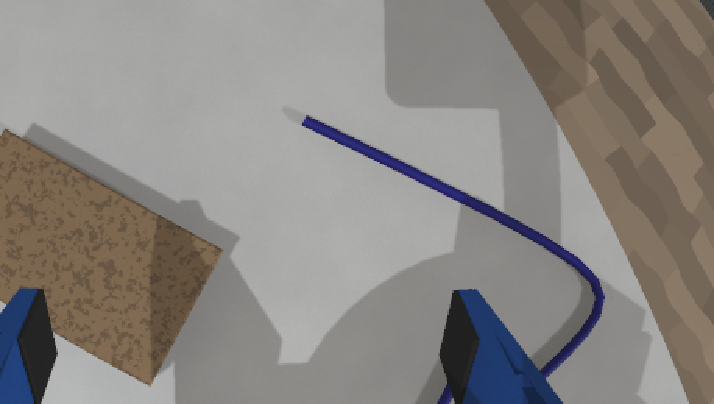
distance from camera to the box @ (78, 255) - 185 millimeters.
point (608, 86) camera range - 271 millimeters.
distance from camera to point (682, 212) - 272 millimeters.
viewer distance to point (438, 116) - 246 millimeters.
